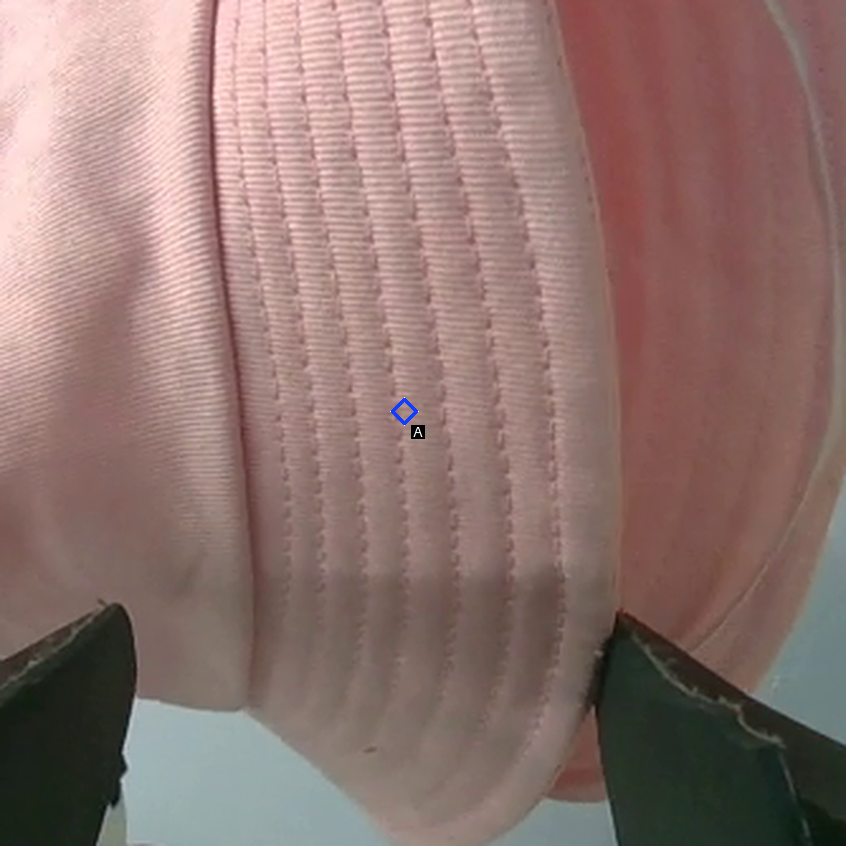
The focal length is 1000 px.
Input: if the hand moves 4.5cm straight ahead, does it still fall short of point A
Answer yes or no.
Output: no
